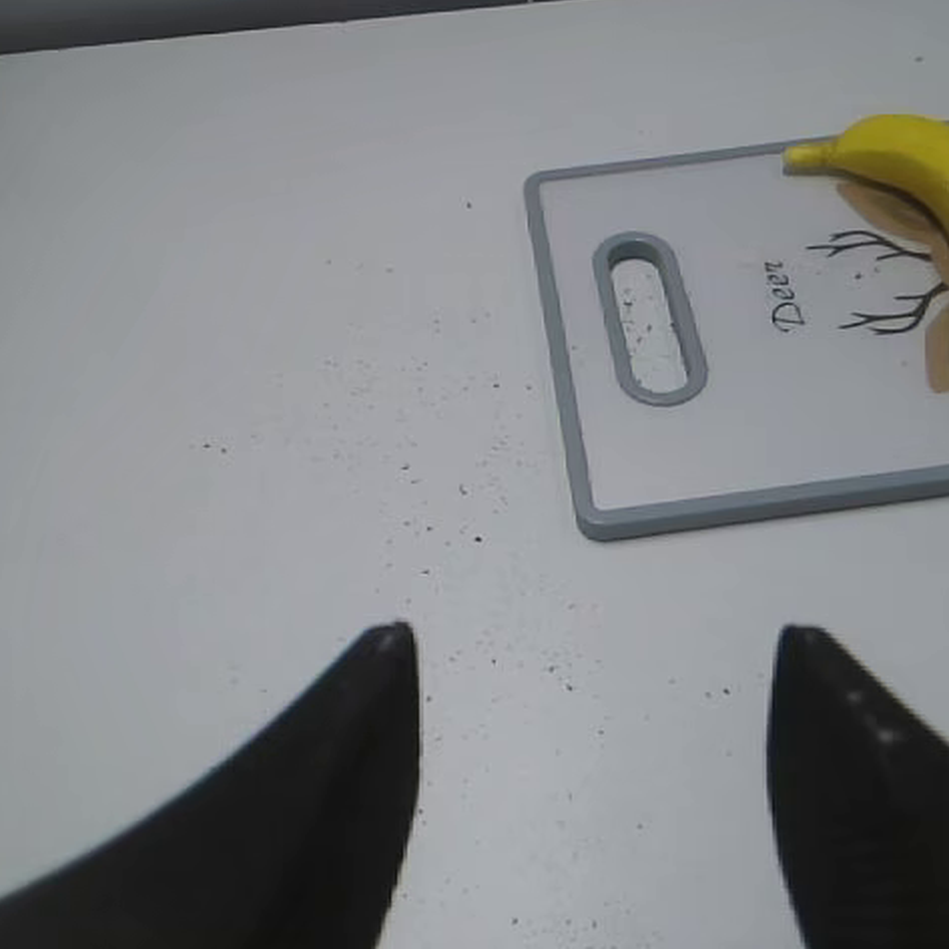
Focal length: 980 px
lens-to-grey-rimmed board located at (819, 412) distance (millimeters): 416
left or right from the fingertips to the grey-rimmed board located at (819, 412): right
